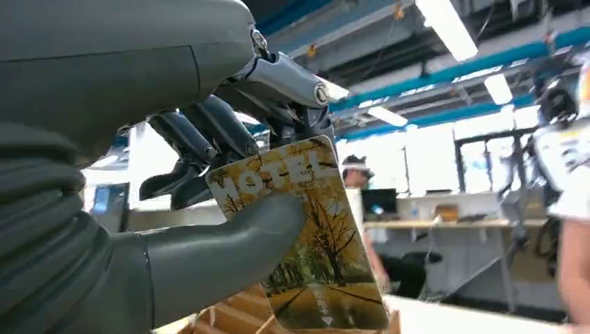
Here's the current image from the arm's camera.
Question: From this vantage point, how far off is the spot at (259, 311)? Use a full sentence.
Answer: Seen from the camera, the spot at (259, 311) lies at a depth of 0.314 m.

